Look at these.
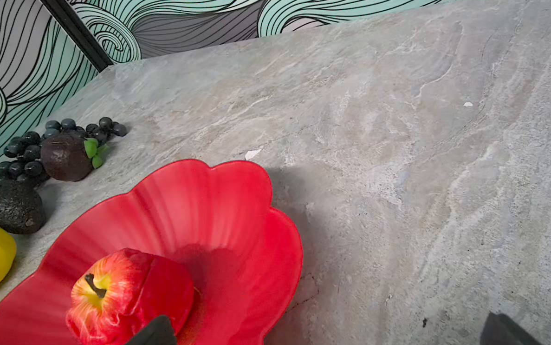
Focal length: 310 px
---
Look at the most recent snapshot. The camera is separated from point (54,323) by 299 mm.
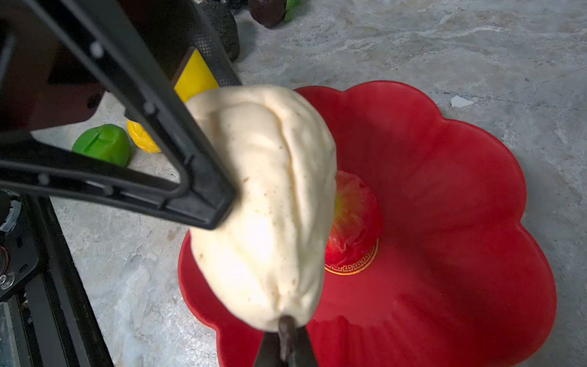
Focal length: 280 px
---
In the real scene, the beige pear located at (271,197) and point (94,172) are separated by 51 mm, point to point.
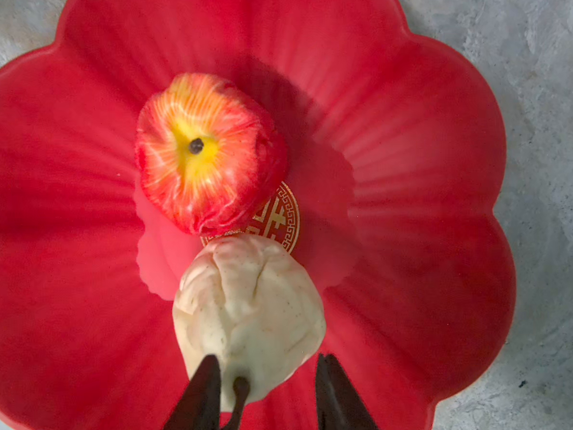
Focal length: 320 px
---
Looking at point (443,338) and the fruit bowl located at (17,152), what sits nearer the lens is the fruit bowl located at (17,152).
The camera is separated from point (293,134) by 194 mm.
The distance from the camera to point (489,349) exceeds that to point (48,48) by 33 mm.
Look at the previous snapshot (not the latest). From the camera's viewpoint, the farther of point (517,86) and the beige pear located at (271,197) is point (517,86).
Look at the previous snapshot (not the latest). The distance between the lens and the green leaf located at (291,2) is 373 mm.
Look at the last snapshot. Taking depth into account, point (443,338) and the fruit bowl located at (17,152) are 221 mm apart.
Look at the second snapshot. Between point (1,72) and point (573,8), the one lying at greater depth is point (573,8).
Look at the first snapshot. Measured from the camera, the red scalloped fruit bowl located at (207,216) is 314 mm away.
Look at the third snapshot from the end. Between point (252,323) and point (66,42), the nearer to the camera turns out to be point (252,323).
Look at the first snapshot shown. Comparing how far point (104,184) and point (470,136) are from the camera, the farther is point (104,184).
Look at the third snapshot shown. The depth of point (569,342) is 227 mm.
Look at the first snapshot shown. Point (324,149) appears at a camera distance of 340 mm.
